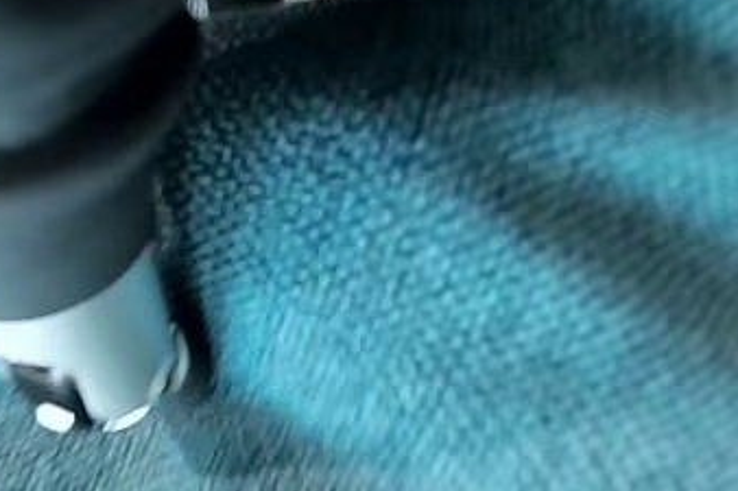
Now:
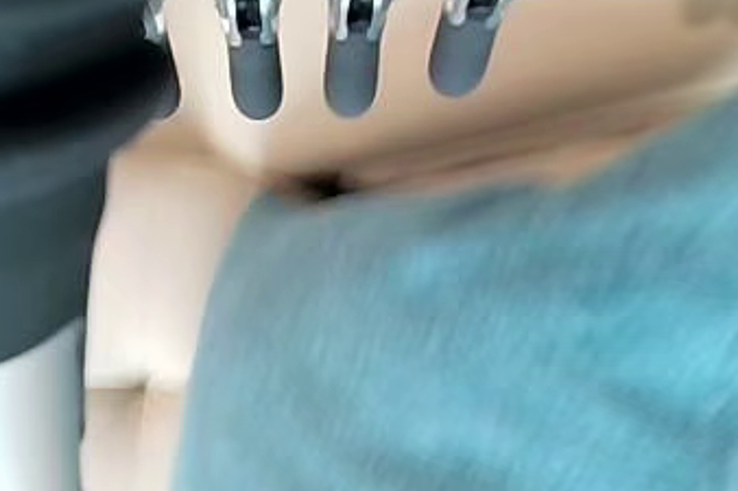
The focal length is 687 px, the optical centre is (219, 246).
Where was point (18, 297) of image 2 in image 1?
on the gripper
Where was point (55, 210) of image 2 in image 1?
on the gripper
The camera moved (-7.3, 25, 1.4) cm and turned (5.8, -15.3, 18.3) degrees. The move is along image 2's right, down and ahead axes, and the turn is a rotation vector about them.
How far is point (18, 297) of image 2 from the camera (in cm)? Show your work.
Match in image 1: it moves with the camera, so can't triangulate
Depth ~ 7.1 cm
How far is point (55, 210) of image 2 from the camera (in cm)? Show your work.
Match in image 1: it moves with the camera, so can't triangulate
Depth ~ 6.7 cm
